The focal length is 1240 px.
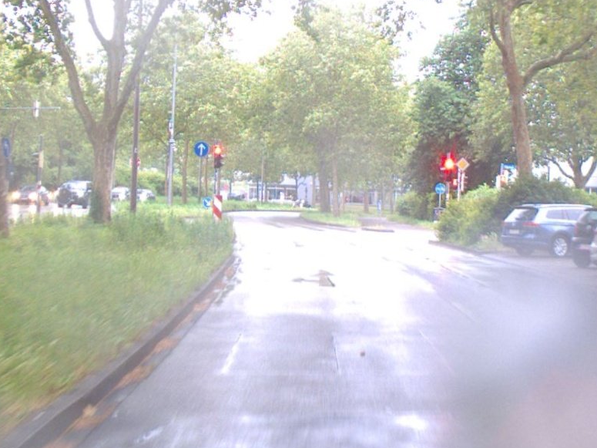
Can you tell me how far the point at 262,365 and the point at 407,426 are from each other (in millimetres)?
3047

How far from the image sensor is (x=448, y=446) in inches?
284

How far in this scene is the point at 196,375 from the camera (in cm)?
1012

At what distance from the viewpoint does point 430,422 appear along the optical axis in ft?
26.1

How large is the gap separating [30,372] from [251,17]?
35.9 metres

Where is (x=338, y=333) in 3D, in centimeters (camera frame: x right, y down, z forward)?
(45, 114, 1375)

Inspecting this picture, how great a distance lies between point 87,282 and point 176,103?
6779 centimetres

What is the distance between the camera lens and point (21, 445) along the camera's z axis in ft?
22.8

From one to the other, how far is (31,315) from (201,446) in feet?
15.4

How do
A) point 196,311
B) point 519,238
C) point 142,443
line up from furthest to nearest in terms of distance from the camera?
point 519,238, point 196,311, point 142,443

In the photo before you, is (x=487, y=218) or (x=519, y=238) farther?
(x=487, y=218)

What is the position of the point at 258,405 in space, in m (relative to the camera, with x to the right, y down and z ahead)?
(-0.27, 1.20, 8.69)

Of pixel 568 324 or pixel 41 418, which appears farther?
pixel 568 324

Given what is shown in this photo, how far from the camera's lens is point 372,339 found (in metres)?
12.8

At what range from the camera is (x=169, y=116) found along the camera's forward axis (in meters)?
79.9

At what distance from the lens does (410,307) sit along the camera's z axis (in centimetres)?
1660

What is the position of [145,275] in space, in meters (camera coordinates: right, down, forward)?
(-1.94, 0.62, 16.08)

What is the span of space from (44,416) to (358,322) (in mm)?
7094

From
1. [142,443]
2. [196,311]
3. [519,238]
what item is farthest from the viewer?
[519,238]

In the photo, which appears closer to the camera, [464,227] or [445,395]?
[445,395]

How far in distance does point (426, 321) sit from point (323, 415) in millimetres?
6649

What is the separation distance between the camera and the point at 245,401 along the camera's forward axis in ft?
29.2

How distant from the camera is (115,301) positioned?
501 inches
